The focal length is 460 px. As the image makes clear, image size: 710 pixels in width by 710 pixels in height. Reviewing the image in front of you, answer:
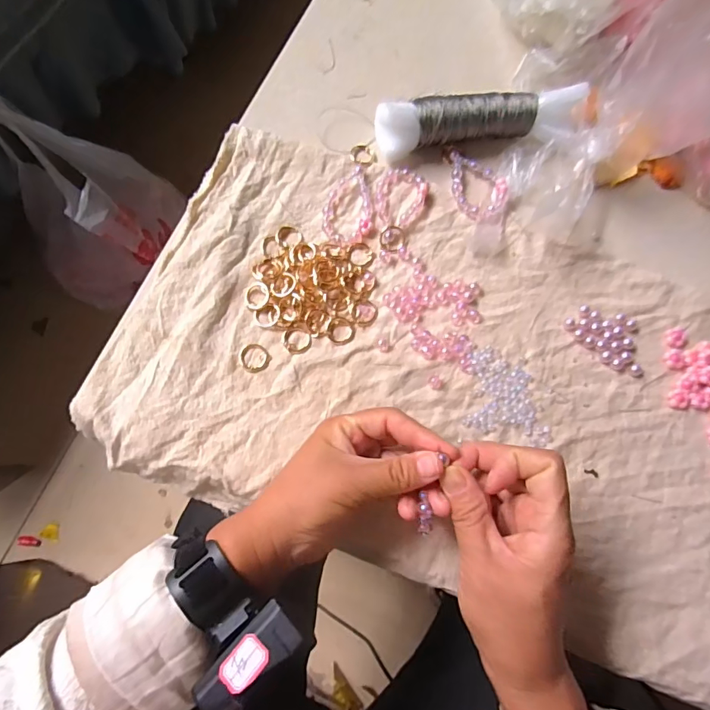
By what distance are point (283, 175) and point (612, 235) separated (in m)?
0.295

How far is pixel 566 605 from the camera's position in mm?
348

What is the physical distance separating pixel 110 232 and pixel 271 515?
27.40 inches

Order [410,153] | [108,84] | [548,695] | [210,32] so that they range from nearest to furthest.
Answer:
[548,695] → [410,153] → [108,84] → [210,32]

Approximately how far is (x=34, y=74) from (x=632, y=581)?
1002 millimetres

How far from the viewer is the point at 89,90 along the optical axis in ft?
2.660

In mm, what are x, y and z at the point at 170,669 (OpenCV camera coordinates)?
(-106, 180, 262)

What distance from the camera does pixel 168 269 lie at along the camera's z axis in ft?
1.242

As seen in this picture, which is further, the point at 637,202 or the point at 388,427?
the point at 637,202

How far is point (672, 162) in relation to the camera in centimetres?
43.5

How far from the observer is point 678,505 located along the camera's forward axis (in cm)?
36.2

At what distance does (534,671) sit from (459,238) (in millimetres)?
310

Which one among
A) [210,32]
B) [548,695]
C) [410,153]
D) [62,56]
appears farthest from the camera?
[210,32]

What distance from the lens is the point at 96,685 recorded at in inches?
9.84

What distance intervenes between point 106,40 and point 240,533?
0.907 m

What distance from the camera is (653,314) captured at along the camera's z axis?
40.1 centimetres

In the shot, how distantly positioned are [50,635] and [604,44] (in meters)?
0.629

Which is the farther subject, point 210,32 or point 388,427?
point 210,32

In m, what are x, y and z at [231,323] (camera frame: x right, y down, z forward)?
(-0.102, -0.026, 0.375)

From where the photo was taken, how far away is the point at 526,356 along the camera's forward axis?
0.385m

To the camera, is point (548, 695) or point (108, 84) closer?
point (548, 695)

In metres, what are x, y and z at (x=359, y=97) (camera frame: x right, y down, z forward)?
(0.004, -0.244, 0.442)

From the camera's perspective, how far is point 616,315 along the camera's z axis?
15.56 inches
